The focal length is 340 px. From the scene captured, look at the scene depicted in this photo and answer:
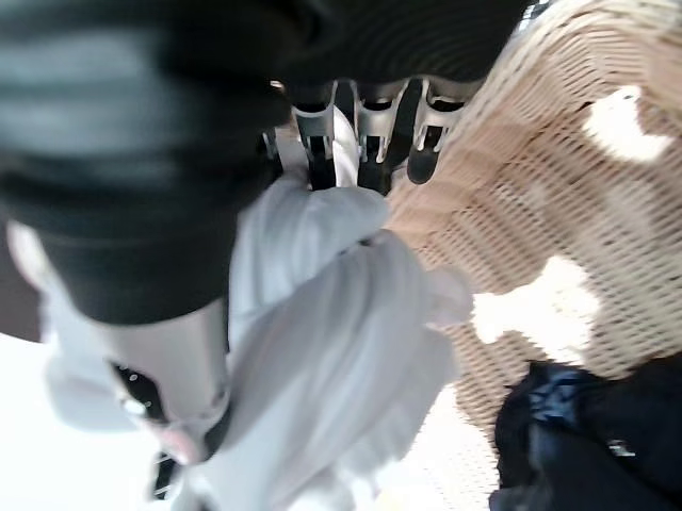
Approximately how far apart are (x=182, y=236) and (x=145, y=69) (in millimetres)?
26

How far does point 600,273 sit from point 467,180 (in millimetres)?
122

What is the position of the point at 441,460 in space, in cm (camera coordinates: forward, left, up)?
(35.6, -12.3, -19.9)

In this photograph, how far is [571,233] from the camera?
0.863 ft

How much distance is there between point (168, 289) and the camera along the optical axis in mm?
66

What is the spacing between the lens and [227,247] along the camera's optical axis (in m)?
0.070

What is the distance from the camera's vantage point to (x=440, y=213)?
1.045ft

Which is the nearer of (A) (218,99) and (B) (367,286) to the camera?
(A) (218,99)

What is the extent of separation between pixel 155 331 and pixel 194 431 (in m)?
0.042

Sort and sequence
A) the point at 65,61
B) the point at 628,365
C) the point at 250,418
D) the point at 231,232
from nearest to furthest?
the point at 65,61 → the point at 231,232 → the point at 250,418 → the point at 628,365

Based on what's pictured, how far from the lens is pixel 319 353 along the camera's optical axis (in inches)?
4.48

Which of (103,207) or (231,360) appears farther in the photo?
(231,360)

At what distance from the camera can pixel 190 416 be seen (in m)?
0.093

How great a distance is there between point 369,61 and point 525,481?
33.7cm

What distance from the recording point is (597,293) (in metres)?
0.255

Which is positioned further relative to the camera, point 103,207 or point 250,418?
point 250,418

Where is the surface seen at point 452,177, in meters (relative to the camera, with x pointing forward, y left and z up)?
(0.284, -0.107, 0.080)

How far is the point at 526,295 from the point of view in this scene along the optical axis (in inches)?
11.32

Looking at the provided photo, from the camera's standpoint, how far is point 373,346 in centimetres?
11.7

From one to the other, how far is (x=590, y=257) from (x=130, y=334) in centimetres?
30.6

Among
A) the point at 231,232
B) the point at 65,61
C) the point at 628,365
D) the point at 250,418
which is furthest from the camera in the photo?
the point at 628,365

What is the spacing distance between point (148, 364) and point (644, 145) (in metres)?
0.318

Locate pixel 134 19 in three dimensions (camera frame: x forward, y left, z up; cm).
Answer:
(4.0, 2.3, 3.0)
